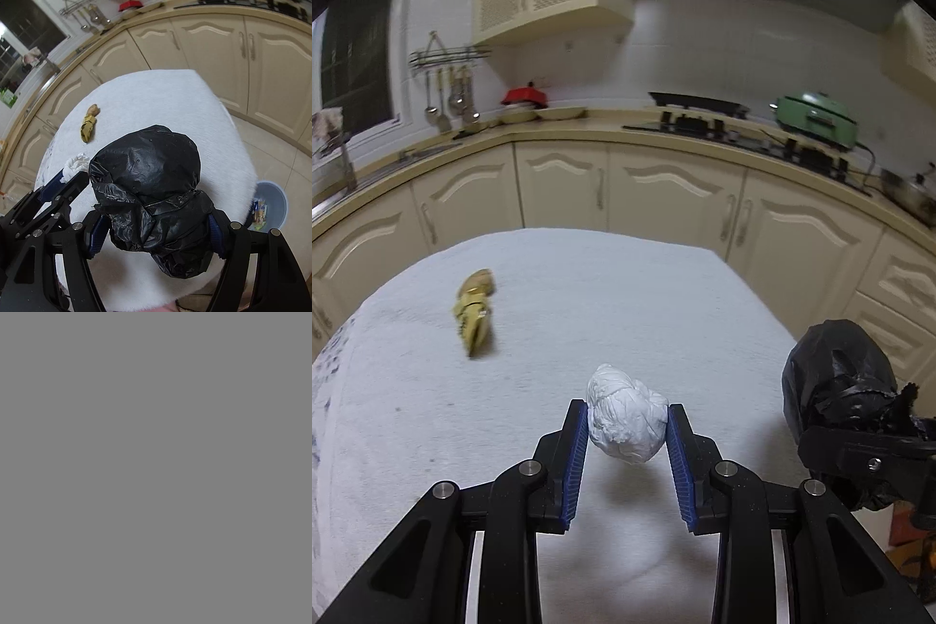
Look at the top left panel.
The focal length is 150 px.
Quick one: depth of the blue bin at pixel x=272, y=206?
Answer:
503 mm.
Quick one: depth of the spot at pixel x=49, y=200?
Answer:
150 mm.
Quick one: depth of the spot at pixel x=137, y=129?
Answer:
246 mm.
